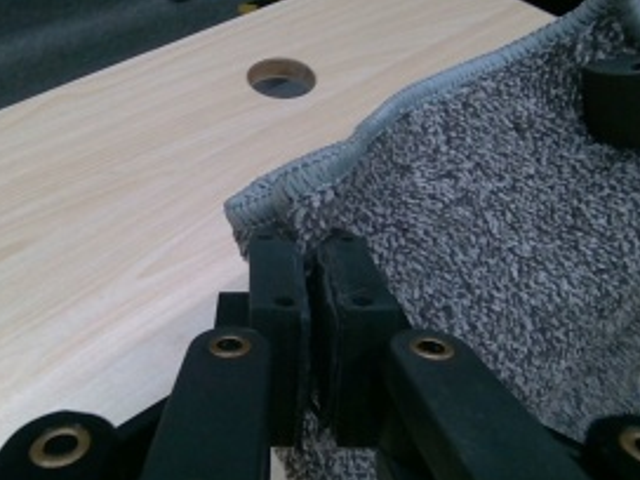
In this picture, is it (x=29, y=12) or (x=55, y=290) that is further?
(x=29, y=12)

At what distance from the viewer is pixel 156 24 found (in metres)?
1.520

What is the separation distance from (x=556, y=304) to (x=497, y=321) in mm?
28

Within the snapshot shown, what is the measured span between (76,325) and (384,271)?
177 mm

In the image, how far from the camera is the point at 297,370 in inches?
3.11

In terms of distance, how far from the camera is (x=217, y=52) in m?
0.382

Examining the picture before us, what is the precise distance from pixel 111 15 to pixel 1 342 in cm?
158.5

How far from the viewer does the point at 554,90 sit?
14.3 centimetres

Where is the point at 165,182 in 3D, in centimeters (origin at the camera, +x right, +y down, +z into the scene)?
(-9.1, -3.4, 29.4)

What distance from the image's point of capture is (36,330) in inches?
8.89

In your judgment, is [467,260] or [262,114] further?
[262,114]

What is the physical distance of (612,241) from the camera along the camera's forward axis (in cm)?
14.4

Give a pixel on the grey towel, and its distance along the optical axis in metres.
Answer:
[516, 252], 0.139 metres

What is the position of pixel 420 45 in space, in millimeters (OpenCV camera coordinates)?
(78, -154, 418)

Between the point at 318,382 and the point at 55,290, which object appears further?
the point at 55,290

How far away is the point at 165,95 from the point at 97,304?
0.169m

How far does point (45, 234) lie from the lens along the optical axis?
260 millimetres

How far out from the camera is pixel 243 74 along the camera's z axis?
14.50 inches
